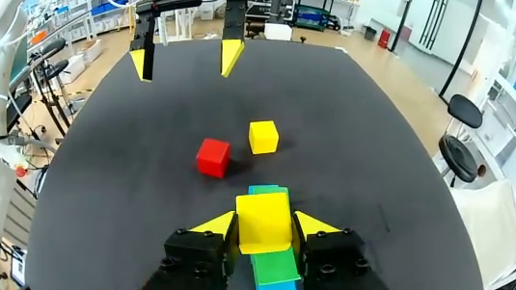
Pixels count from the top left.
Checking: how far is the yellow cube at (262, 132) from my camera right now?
around 0.247 metres
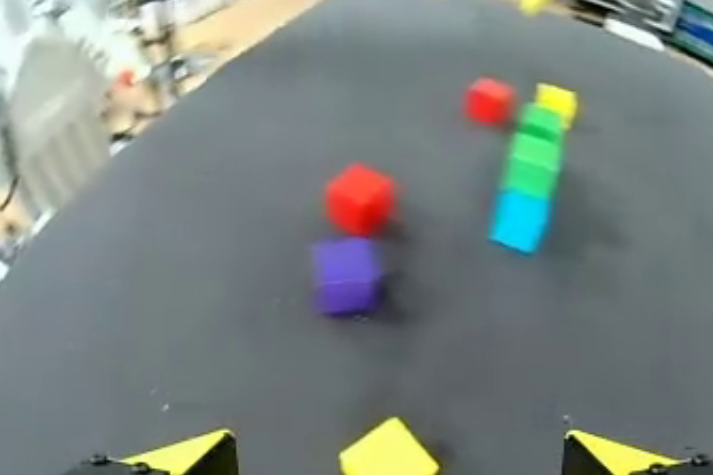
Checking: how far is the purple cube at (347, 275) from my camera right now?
around 0.235 metres
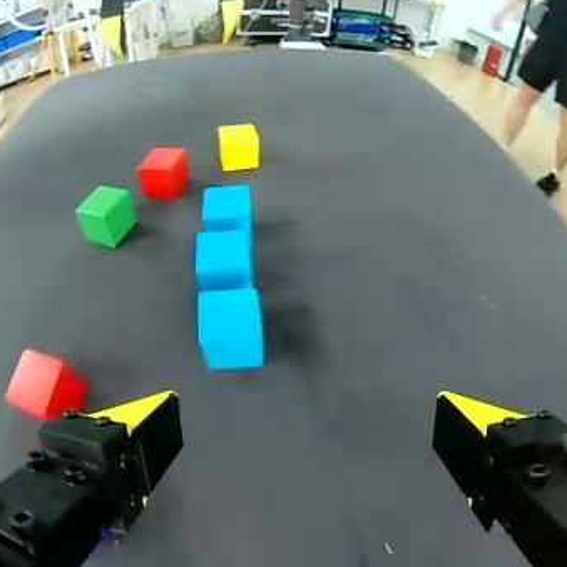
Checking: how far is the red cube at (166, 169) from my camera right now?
around 0.237 metres
